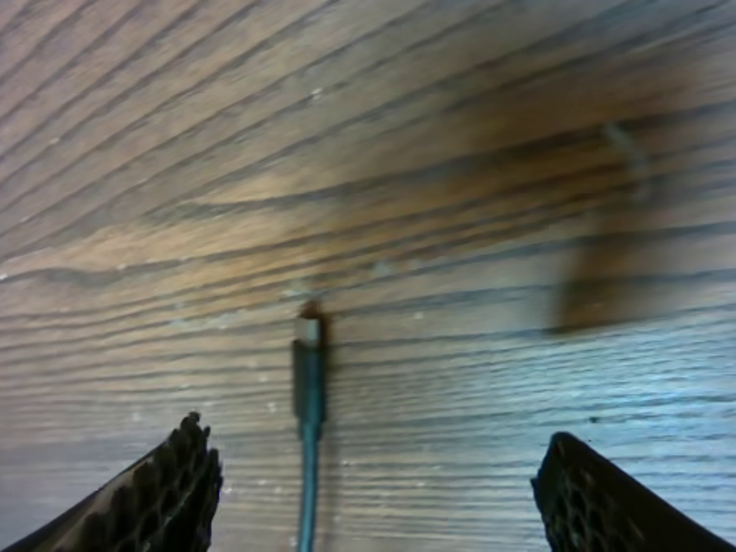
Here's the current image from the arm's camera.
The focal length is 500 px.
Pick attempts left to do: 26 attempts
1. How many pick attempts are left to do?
26 attempts
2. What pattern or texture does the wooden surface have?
Dark wood grain lines
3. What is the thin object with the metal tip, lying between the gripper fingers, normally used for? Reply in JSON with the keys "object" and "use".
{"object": "cable with a connector", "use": "connecting devices for power or data"}
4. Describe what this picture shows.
A dark cable with a metal-tipped connector lies on a grained wooden surface, with two dark, textured gripper fingers showing at the bottom corners.
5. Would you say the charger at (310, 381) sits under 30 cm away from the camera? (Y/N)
Y.
